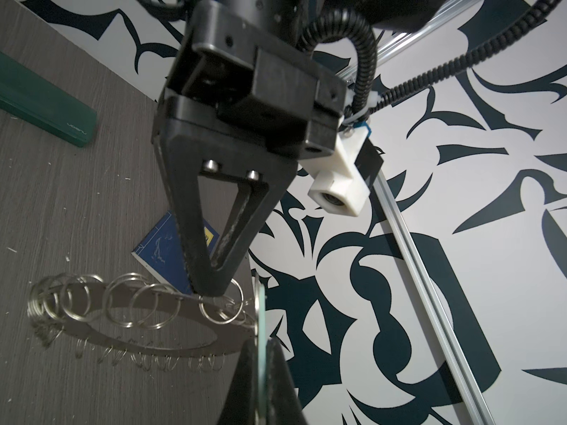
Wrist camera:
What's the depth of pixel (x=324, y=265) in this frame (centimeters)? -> 64.0 cm.
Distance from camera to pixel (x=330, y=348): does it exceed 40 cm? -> Yes
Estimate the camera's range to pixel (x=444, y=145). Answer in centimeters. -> 57.8 cm or so.
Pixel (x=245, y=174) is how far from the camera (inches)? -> Depth: 4.5 in.
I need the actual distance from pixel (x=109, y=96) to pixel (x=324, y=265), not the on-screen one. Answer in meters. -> My estimate is 0.613 m.
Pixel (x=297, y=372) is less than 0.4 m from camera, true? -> No
